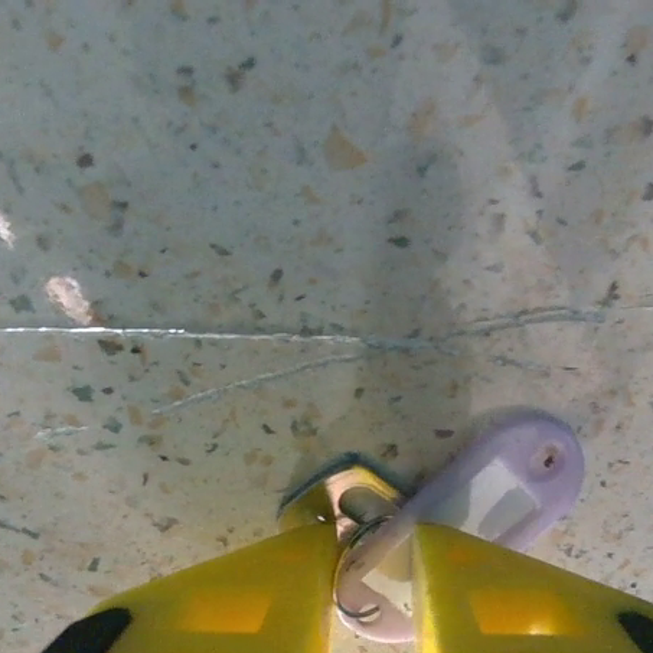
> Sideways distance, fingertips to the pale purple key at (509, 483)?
0.9 inches right.
